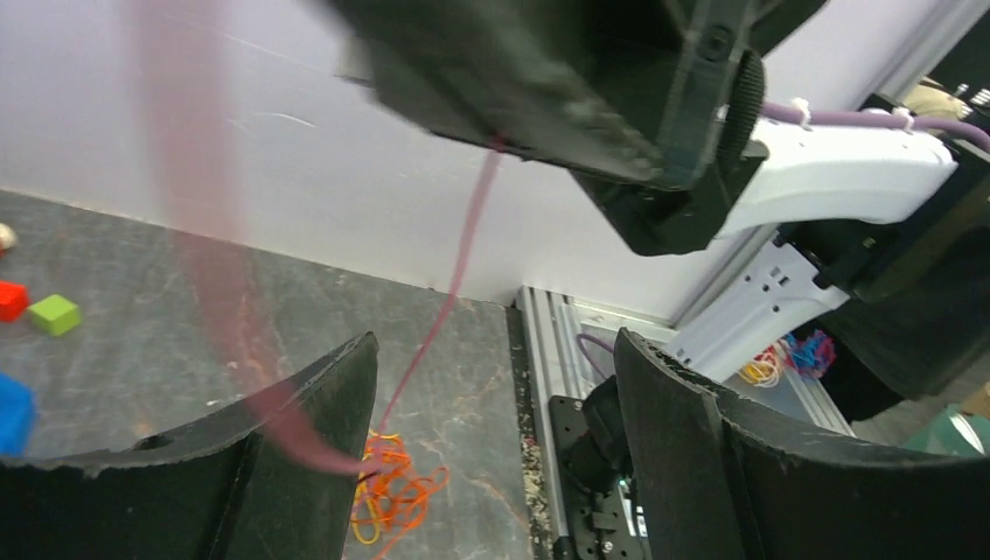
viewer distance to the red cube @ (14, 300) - 46 cm
